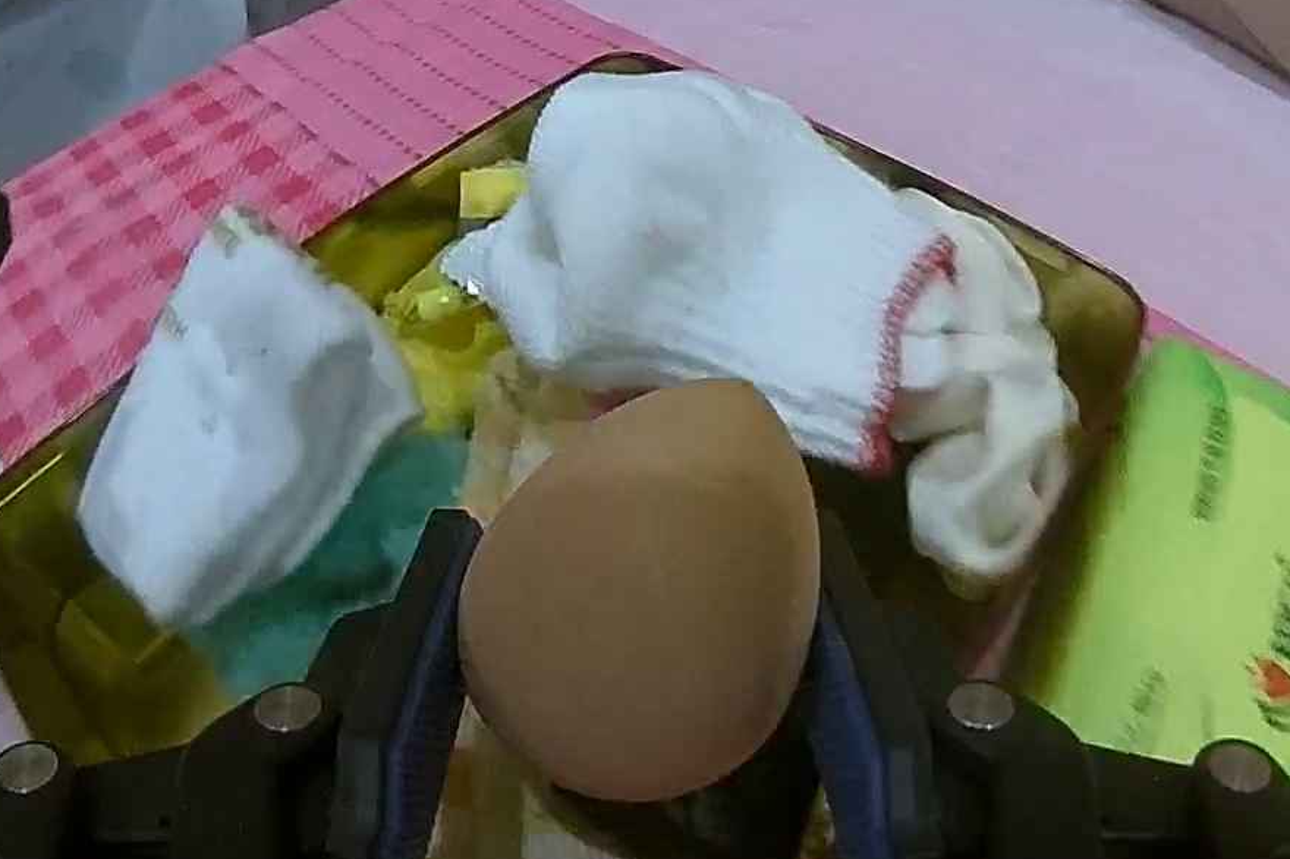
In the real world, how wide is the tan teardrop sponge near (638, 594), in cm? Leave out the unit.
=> 3.8
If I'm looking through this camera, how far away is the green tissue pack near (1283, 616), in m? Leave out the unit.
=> 0.117
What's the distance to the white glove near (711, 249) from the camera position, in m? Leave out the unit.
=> 0.156
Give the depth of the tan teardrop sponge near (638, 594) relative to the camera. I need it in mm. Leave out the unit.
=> 87
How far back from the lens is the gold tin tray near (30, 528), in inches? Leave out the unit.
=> 6.8
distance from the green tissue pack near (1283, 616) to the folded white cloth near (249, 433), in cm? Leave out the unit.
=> 19.3
